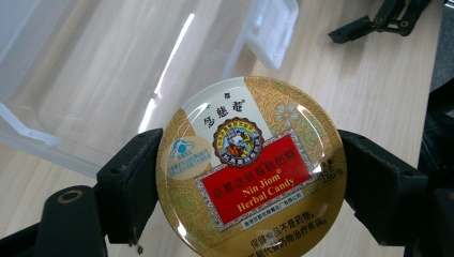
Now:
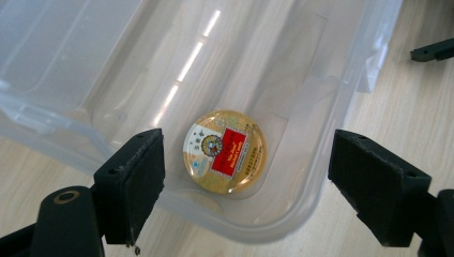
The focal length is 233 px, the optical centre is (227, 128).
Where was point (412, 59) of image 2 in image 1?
[334, 41]
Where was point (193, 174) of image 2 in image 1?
hidden
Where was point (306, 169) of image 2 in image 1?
hidden
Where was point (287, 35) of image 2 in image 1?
[218, 27]
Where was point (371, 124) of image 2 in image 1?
hidden
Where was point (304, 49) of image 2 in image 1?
[234, 38]
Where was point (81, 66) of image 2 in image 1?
[27, 65]
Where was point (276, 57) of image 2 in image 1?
[209, 46]
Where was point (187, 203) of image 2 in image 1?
hidden
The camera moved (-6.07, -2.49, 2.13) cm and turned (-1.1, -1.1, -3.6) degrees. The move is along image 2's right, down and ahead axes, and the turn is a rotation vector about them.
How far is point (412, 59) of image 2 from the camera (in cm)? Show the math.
Same point in image 1: (334, 41)
Lens distortion: small
With the camera's turn undone = (334, 41) rotated by (1.1, 1.1, 3.6) degrees = (346, 42)
Disparity in x = 346 − 412 = -66 px
Pixels from centre = 346 − 227 = 119 px
Depth = (focal length × move right − pixels from centre × move ahead) / disparity = (233 × (-6.07) − 119 × 2.13) / (-66) = (-1414.31 − 253.47) / (-66) = -1667.78 / (-66) = 25.3 cm
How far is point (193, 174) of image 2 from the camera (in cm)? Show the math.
Same point in image 1: hidden, so can't triangulate
Depth ≈ 19.0 cm
